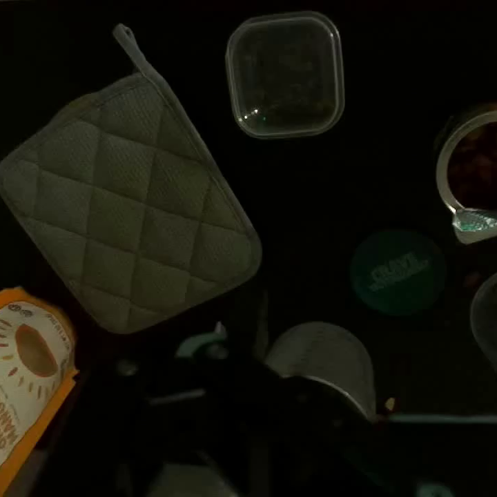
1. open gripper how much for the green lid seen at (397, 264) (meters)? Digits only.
0.085
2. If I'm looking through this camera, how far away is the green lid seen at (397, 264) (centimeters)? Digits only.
46.1
